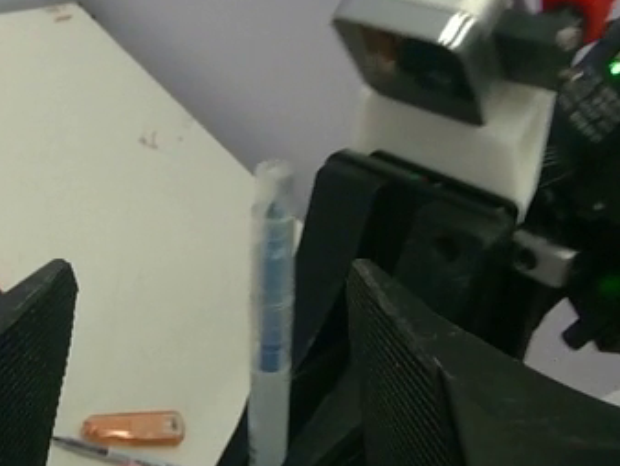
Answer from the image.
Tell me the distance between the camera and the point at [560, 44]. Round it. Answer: 0.18 metres.
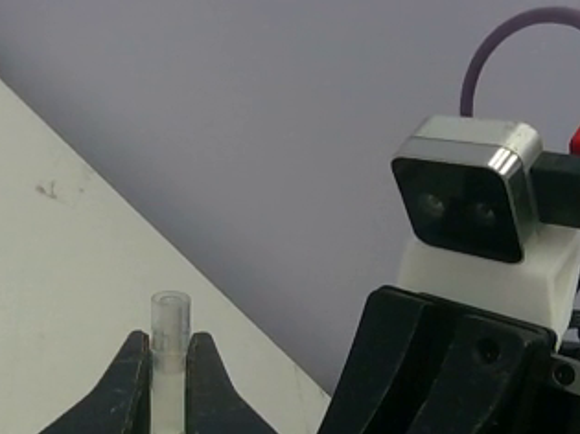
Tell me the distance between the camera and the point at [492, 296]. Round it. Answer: 0.23 metres.
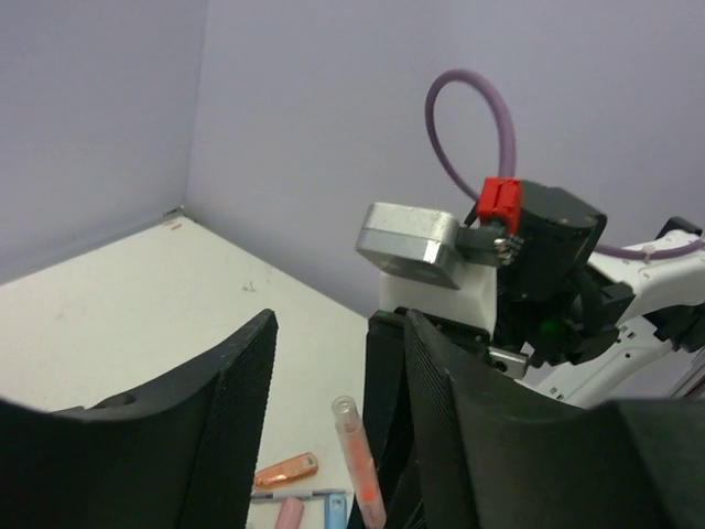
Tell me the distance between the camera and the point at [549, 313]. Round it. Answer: 0.29 metres.
